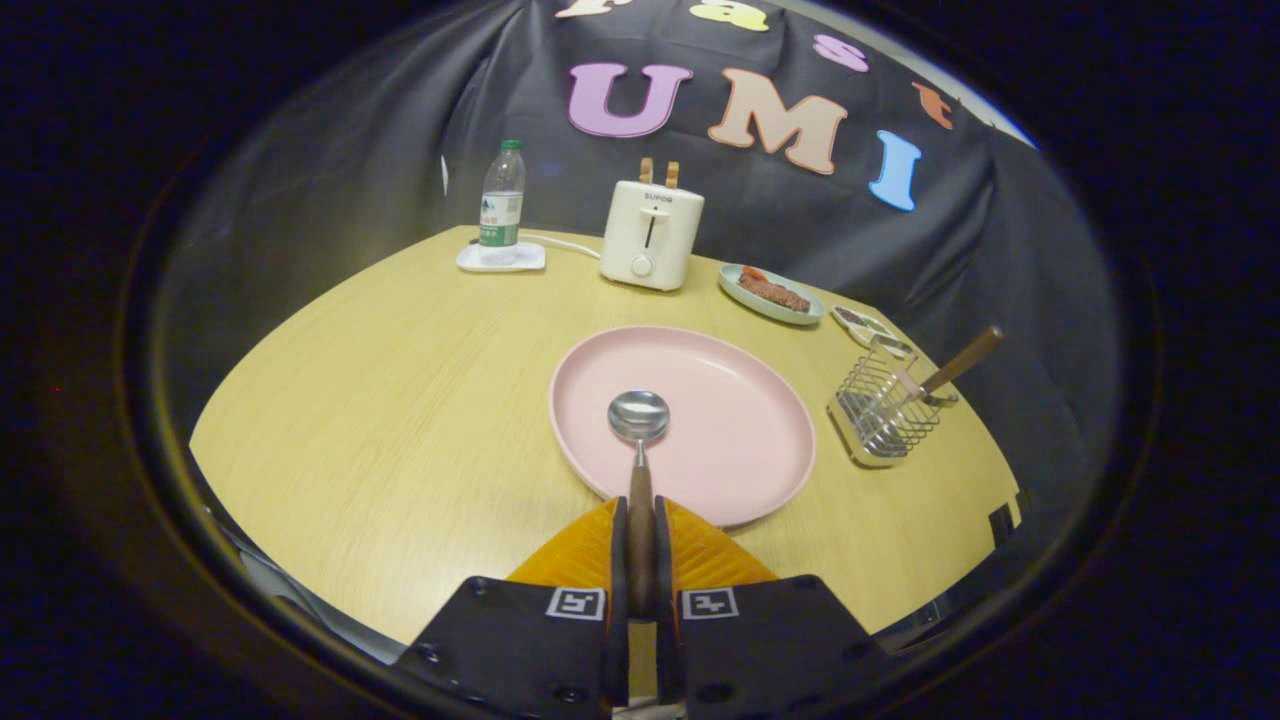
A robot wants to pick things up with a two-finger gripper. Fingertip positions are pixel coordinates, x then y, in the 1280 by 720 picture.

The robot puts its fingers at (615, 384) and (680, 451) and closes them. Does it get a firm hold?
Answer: Yes

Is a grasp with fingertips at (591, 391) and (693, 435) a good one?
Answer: Yes

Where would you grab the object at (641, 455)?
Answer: [[584, 405], [689, 432]]

